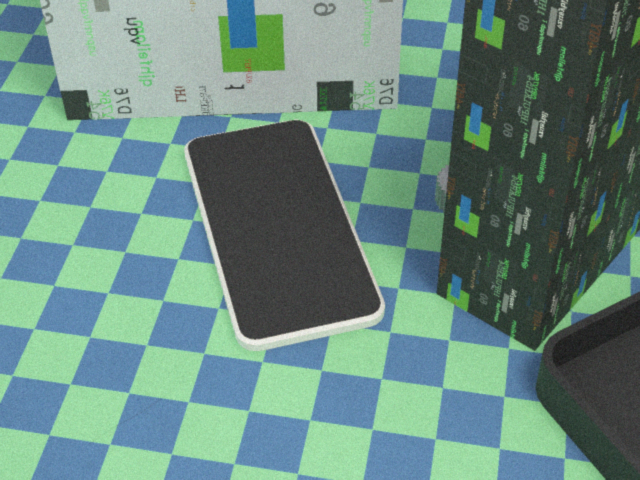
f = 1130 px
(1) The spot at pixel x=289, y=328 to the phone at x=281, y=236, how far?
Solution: Roughly 6.3 cm.
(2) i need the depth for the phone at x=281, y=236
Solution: Roughly 60.6 cm.
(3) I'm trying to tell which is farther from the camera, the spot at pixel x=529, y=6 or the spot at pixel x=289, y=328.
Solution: The spot at pixel x=289, y=328.
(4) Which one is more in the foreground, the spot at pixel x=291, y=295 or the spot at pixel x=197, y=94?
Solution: The spot at pixel x=291, y=295.
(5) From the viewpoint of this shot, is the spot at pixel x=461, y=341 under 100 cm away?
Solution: Yes.
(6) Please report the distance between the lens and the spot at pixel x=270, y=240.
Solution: Roughly 60.4 cm.
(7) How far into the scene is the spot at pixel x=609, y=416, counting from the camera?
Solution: Roughly 53.1 cm.
